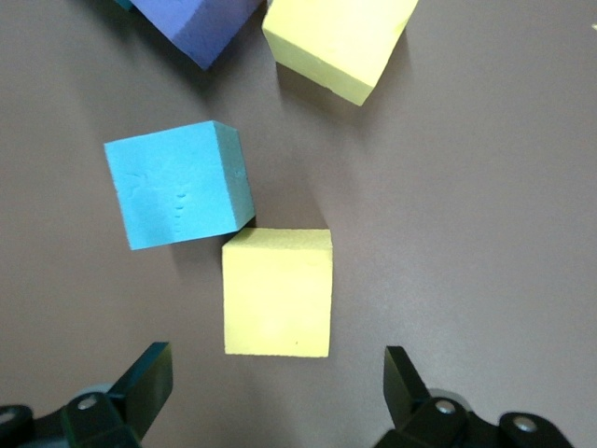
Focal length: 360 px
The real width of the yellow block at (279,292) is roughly 5.9 centimeters.
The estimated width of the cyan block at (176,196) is 7.7 centimeters.
